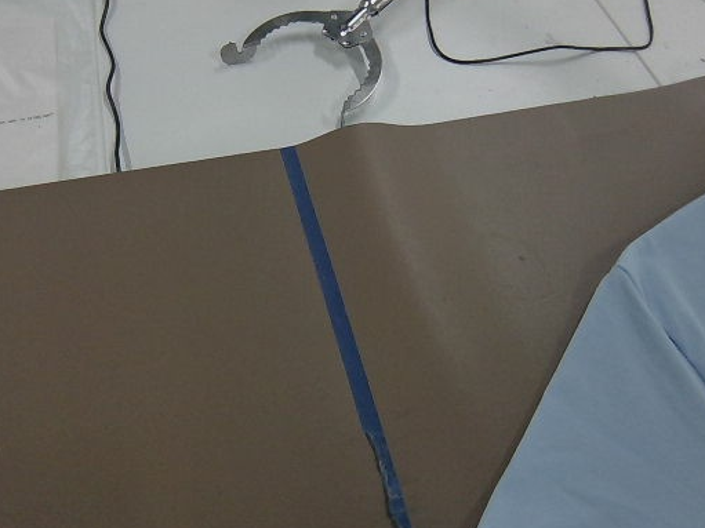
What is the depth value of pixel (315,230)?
38.3 cm
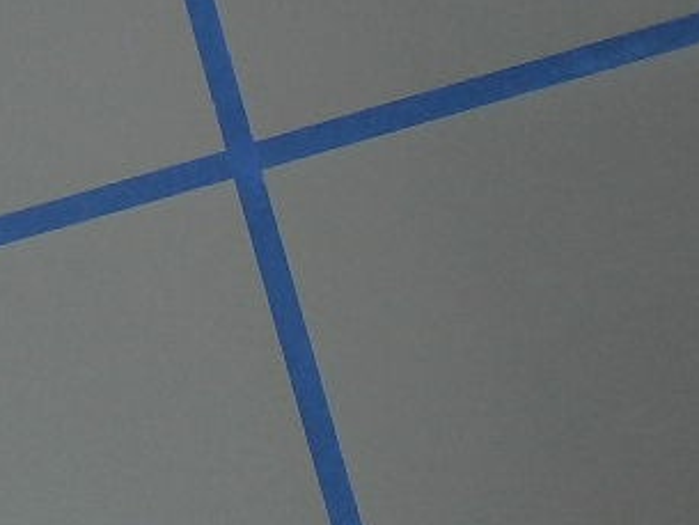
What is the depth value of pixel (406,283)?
36.9 cm
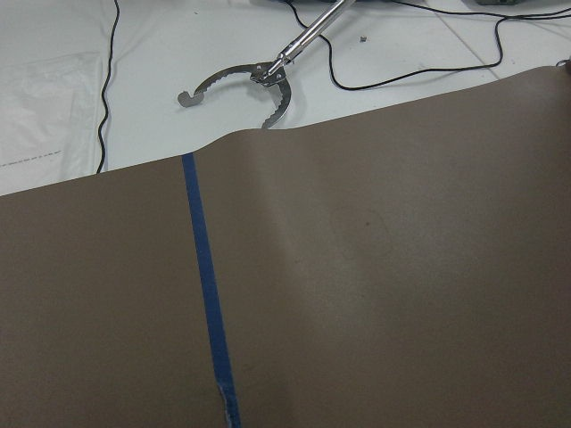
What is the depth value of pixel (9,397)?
24.8 cm
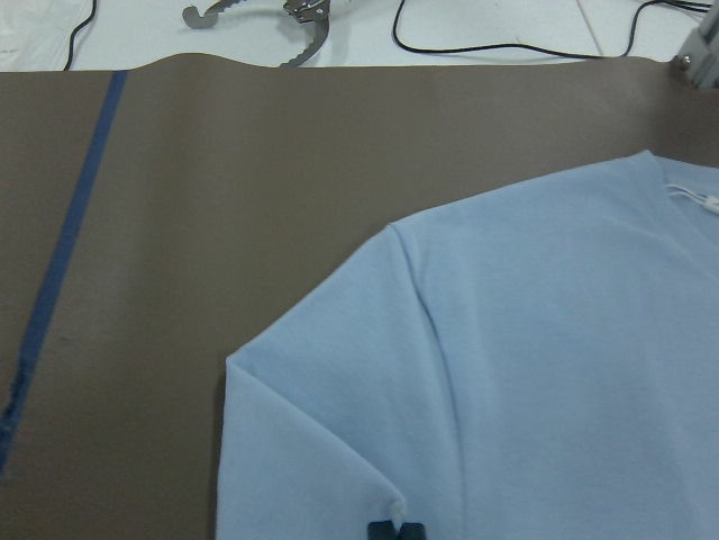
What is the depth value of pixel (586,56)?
53.3 cm
